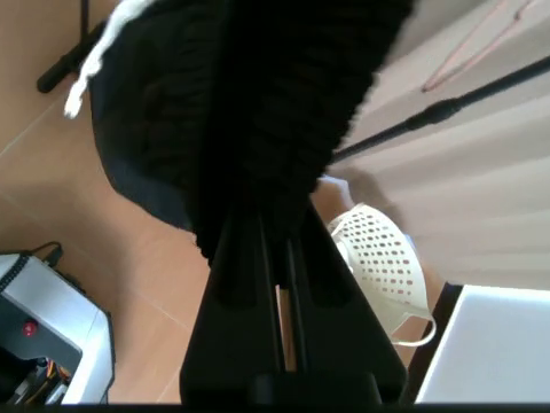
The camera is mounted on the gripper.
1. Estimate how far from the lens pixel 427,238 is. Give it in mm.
About 1557 millimetres
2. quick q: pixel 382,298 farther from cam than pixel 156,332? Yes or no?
Yes
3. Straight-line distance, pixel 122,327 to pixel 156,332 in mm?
About 110 millimetres
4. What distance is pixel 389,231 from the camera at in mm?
About 1277 millimetres
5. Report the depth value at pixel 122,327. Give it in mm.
About 1124 millimetres
